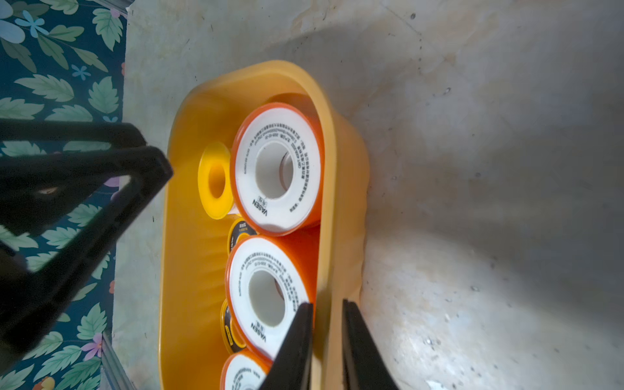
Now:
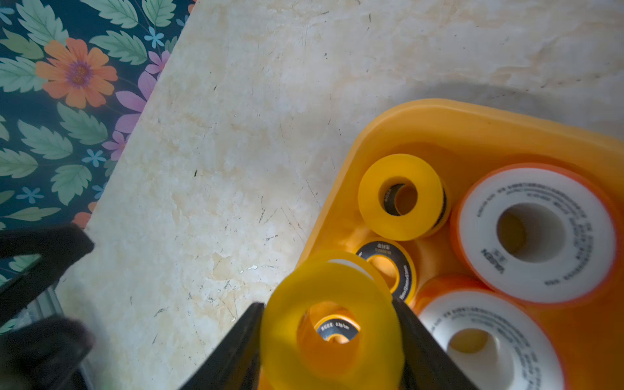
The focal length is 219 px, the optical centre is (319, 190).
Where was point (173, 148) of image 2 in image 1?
hidden
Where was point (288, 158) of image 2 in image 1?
hidden
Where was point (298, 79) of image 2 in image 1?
hidden
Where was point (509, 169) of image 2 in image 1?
[253, 122]
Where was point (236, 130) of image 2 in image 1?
hidden
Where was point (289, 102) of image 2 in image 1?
hidden
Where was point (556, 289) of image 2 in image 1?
[294, 212]
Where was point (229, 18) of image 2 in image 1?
[143, 81]
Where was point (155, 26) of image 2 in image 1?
[107, 114]
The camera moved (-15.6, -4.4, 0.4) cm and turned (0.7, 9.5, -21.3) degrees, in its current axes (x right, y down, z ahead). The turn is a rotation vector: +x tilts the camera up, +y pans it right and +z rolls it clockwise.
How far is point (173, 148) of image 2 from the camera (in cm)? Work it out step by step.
Same point in image 1: hidden, so can't triangulate
Depth ~ 34.3 cm
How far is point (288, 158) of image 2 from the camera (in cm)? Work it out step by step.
Same point in image 1: hidden, so can't triangulate
Depth ~ 25.3 cm
